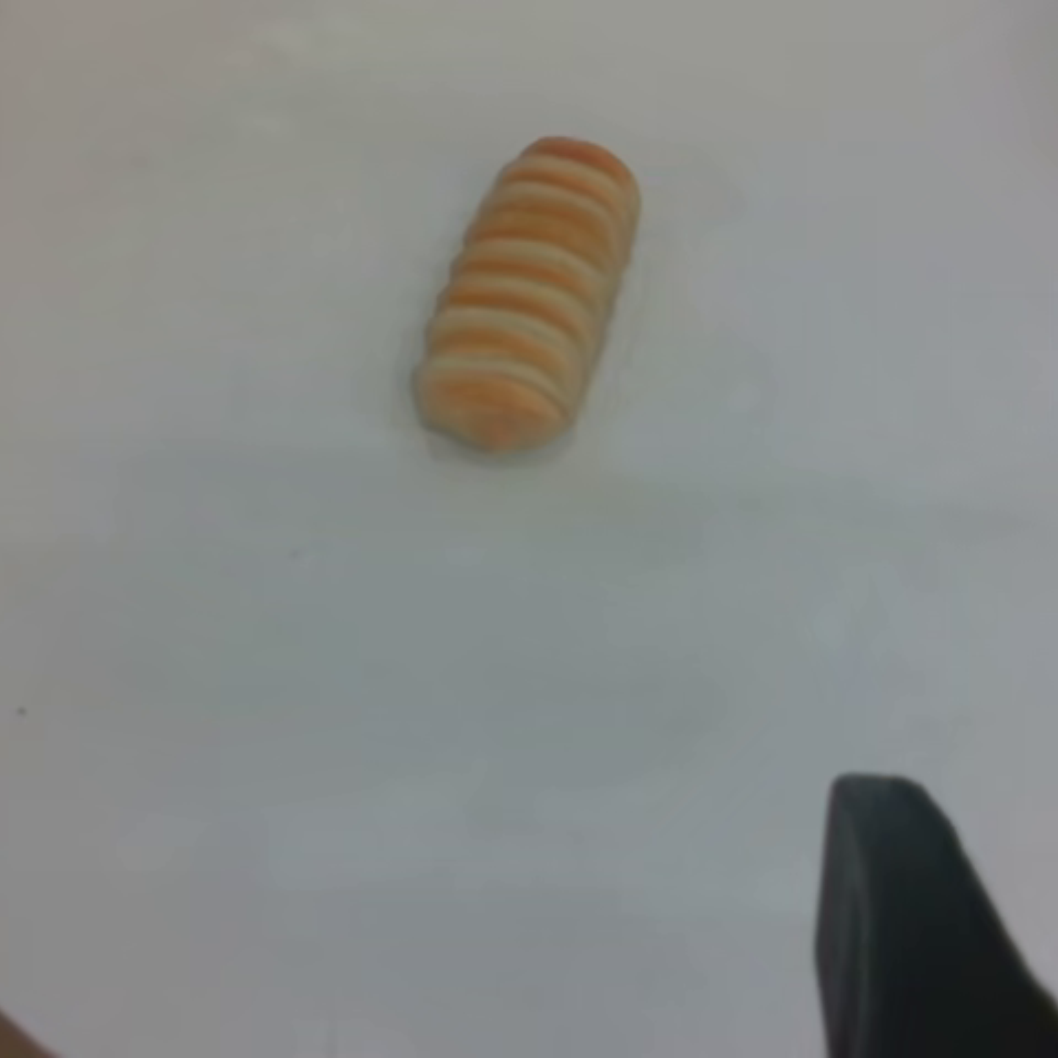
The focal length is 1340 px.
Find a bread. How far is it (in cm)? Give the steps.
Position in the image: (530, 298)
Edge pixels: (452, 266), (607, 323)
Span in pixels = √((607 - 452)² + (323 - 266)²) = 165 px
Actual span ≈ 6.3 cm
Depth = focal length × actual span / span in pixels = 1340 × 6.3 / 165 = 51.2 cm
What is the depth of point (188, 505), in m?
0.483
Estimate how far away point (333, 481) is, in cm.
49.1
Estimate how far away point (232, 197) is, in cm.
55.5
